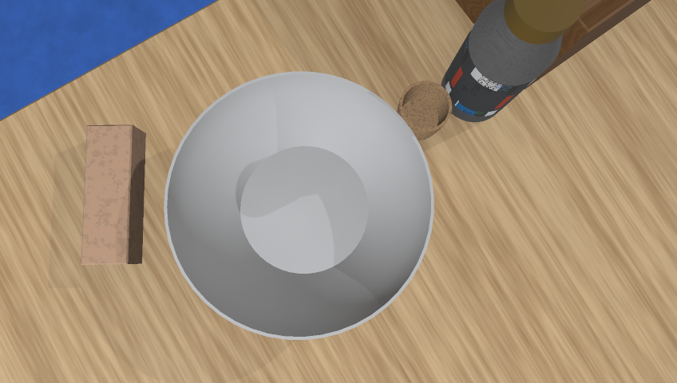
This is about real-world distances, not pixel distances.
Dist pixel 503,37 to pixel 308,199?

5.9 in

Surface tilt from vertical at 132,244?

1 degree

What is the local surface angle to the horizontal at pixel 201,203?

54 degrees

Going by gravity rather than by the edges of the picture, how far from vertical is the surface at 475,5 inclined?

0 degrees

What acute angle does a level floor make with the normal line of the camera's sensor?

83 degrees

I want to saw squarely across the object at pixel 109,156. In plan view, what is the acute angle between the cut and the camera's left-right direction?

2 degrees

